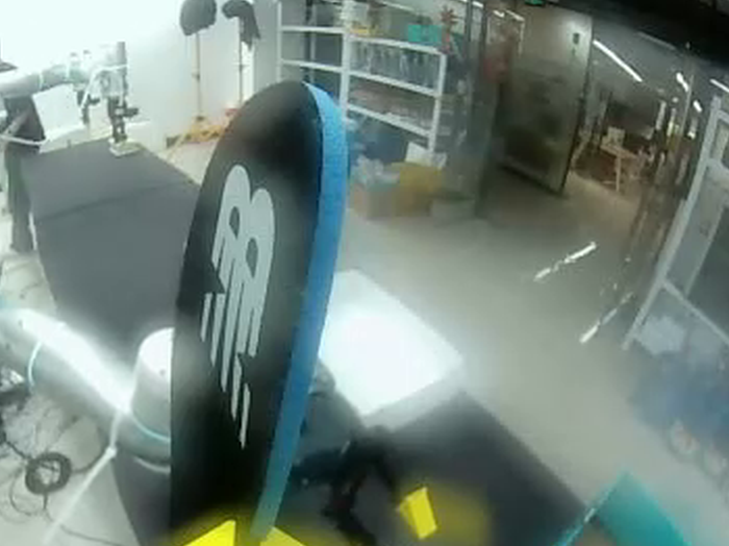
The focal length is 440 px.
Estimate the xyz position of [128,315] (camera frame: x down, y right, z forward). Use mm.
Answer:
(89, -563, 945)

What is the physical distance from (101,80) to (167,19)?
10.620 ft

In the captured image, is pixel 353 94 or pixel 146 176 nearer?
pixel 146 176

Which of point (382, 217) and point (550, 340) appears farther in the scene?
point (382, 217)

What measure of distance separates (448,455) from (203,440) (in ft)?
2.390

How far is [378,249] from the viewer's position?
313.8cm

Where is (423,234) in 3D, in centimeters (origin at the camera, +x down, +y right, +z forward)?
(-31.0, 47.1, 345.3)

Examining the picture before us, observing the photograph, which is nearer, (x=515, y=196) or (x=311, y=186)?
(x=311, y=186)

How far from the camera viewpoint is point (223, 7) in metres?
4.013

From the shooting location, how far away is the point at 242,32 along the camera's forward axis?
13.872 ft

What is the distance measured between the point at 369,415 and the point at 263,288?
2.093 feet

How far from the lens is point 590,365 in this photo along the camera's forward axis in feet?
8.004

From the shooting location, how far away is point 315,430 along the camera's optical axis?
1.323 ft

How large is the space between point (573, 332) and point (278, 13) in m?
4.406

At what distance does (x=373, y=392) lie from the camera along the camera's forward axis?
733mm

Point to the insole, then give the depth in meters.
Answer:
(246, 315), 0.106 meters

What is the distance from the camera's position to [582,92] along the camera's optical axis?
456.0cm

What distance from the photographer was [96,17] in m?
3.125
